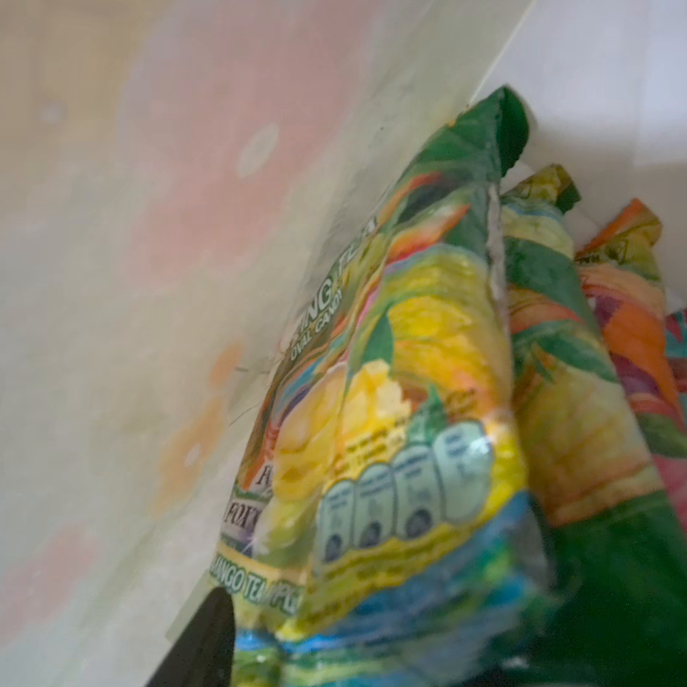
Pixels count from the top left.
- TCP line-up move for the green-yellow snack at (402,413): right 0.5 inches; up 1.7 inches
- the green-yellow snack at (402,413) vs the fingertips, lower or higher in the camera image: higher
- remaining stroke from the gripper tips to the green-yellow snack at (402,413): 0.2 inches
